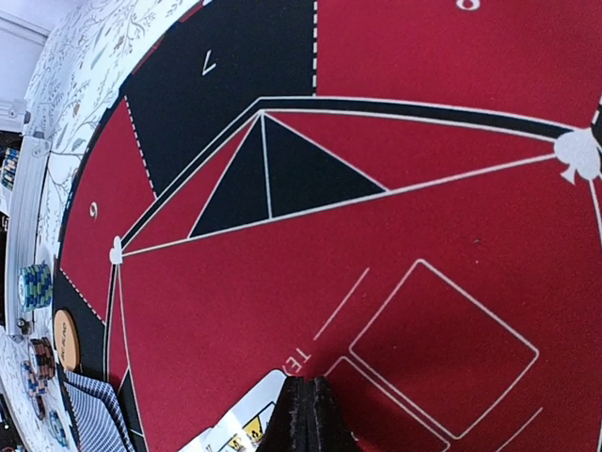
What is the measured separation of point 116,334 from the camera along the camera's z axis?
15.1 cm

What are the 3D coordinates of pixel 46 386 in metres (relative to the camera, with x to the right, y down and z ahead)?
(-0.264, 0.167, 0.227)

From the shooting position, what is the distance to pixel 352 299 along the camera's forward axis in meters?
0.092

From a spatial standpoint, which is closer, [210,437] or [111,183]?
[210,437]

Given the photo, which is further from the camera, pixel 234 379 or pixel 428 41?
pixel 234 379

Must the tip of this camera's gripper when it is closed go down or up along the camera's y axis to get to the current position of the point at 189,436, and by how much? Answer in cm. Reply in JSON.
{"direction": "down", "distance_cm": 4.5}

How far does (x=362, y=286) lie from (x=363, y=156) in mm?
39

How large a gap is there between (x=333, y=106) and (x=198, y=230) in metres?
0.070

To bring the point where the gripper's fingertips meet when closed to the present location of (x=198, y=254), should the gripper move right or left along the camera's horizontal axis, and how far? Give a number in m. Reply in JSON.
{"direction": "left", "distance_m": 0.043}

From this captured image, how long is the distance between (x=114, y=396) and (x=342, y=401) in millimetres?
140

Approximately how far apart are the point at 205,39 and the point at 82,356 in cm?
21.6

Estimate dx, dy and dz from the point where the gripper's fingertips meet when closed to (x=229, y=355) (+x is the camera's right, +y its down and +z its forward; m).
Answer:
(-0.029, -0.003, 0.018)

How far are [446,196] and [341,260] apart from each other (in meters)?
0.036

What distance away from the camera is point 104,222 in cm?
16.5

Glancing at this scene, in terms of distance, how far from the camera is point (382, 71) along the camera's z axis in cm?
9.4

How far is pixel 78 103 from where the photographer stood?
0.224 metres

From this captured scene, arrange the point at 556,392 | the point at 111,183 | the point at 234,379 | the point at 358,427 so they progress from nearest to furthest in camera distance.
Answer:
1. the point at 556,392
2. the point at 358,427
3. the point at 234,379
4. the point at 111,183

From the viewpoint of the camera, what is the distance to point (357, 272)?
92 millimetres

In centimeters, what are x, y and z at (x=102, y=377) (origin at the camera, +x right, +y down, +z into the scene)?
(-12.6, 9.6, 15.9)

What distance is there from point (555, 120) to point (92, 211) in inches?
9.18

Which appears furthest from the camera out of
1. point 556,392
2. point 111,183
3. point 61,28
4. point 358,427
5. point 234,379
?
point 61,28

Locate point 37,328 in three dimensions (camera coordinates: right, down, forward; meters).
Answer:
(-0.271, 0.106, 0.238)

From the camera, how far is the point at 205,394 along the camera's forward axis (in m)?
0.116

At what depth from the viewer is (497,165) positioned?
7.6 centimetres

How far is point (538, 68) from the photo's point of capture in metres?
0.070

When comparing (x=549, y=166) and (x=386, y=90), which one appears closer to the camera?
(x=549, y=166)

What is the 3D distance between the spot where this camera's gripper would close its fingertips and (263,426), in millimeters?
24
